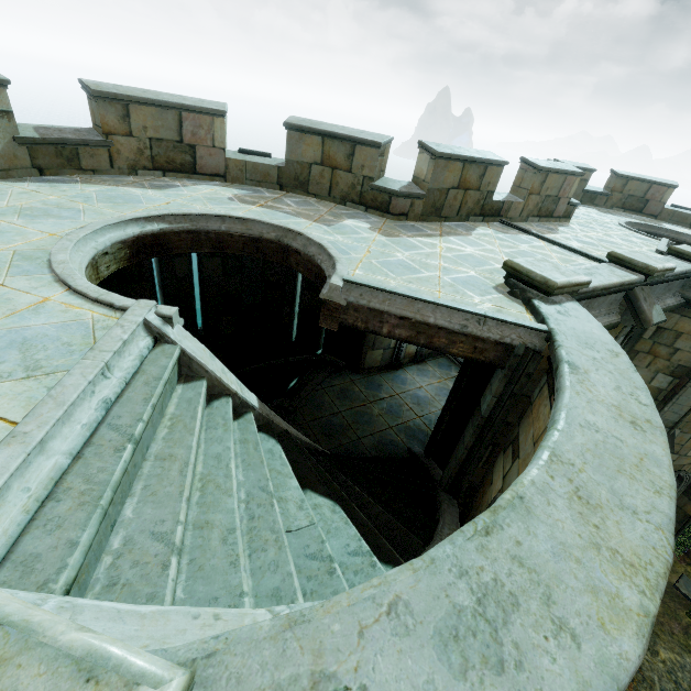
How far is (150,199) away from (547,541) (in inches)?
287

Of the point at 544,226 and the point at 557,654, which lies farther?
the point at 544,226

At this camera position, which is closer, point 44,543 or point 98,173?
point 44,543

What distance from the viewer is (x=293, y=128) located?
25.1 ft

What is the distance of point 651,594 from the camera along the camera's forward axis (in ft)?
5.98

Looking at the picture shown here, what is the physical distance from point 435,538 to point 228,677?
354cm

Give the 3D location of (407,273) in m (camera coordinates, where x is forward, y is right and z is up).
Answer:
(5.35, 0.94, 1.10)

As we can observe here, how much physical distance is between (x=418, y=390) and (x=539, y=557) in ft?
27.6

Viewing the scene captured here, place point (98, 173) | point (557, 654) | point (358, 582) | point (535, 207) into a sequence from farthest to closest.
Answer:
point (535, 207) > point (98, 173) > point (358, 582) > point (557, 654)

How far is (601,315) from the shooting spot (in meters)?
6.95

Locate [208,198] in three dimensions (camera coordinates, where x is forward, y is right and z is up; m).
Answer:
(6.91, -2.69, 2.89)

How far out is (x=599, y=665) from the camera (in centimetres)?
153

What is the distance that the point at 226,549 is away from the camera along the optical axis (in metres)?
2.45

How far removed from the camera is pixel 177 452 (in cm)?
272

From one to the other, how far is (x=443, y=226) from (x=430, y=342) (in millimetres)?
4624

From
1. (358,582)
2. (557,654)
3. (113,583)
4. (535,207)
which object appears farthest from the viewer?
(535,207)

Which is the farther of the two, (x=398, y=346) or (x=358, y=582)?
(x=398, y=346)

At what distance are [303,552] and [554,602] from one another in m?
1.99

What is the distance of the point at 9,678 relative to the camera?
3.41ft

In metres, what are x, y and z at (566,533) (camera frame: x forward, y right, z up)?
(2.03, 1.27, -1.08)

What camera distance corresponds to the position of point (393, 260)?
573cm

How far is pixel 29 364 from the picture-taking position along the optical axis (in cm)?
258

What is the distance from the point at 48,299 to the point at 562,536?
4471mm
